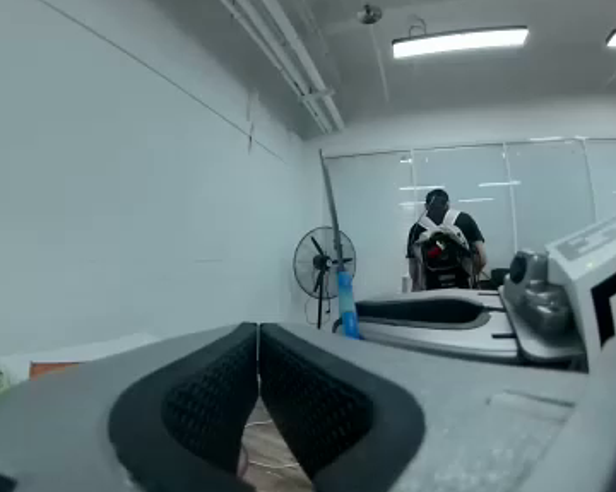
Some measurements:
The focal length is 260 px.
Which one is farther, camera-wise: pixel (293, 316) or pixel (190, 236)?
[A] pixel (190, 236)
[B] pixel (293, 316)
[B]
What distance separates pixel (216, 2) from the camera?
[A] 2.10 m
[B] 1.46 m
[B]
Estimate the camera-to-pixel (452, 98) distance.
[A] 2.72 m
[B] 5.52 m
[A]
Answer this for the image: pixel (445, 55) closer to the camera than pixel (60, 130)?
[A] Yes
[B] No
[B]
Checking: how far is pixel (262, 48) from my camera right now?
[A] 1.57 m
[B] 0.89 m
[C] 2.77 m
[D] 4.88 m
[A]
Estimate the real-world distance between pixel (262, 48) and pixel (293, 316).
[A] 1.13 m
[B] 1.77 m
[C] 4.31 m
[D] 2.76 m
[D]
